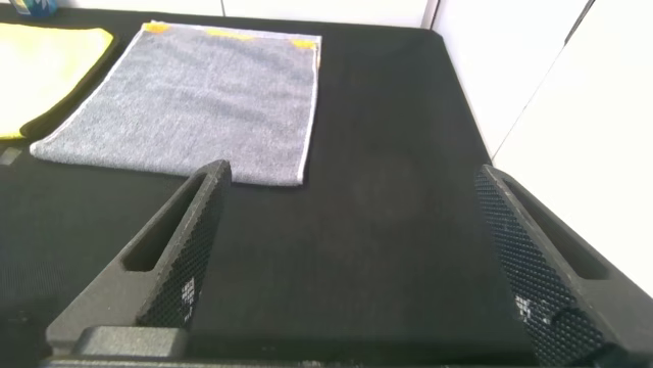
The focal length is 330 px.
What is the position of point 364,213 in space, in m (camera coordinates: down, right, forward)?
(0.028, 0.045, 0.369)

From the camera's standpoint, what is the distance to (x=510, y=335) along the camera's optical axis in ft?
0.94

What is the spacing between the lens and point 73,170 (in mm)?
395

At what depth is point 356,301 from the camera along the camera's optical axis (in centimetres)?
30.2

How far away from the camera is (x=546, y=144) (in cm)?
34.9

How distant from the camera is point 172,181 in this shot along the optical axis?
1.275ft

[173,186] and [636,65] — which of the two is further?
[173,186]

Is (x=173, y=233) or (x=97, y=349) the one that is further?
(x=173, y=233)

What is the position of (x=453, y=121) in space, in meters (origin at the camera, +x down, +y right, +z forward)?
(-0.097, 0.189, 0.483)

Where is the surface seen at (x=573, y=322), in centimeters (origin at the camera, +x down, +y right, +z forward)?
(3.0, 5.6, 7.3)

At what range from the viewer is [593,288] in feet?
0.24

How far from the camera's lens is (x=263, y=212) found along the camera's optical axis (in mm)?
365

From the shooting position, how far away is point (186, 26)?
608 mm

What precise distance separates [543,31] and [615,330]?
39.4 cm

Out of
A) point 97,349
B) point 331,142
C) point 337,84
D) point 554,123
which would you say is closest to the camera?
point 97,349

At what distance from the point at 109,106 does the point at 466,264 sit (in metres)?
0.50

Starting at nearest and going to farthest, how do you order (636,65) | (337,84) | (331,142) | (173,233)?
(173,233)
(636,65)
(331,142)
(337,84)

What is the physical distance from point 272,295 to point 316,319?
0.149ft

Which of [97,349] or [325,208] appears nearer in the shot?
[97,349]

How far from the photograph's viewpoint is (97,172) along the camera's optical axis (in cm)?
39.3

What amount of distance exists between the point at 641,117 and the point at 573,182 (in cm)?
8.0

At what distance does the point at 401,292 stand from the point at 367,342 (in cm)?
5.7

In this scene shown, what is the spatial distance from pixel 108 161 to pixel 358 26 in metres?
0.52
